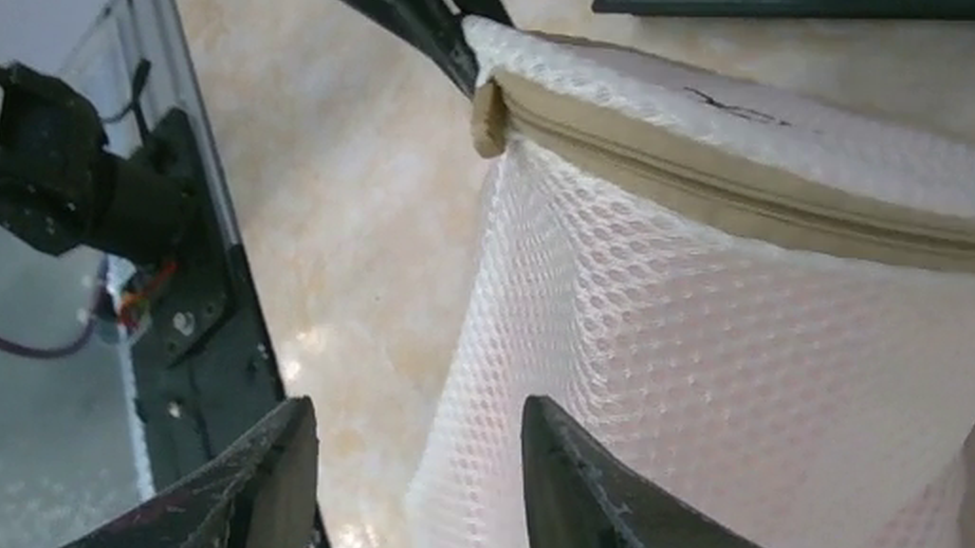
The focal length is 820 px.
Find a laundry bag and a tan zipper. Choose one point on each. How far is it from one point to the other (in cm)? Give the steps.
Laundry bag: pixel (761, 256), depth ≈ 14.6 cm
Tan zipper: pixel (721, 190), depth ≈ 14.5 cm
Offset across the image ≈ 1.4 cm
Depth offset = 14.6 - 14.5 = 0.1 cm
Total distance = √(offset across the image² + depth offset²) = √(1.4² + 0.1²) = 1.4 cm
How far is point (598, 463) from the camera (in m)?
0.108
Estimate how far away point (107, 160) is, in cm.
50.0
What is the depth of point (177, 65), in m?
0.633
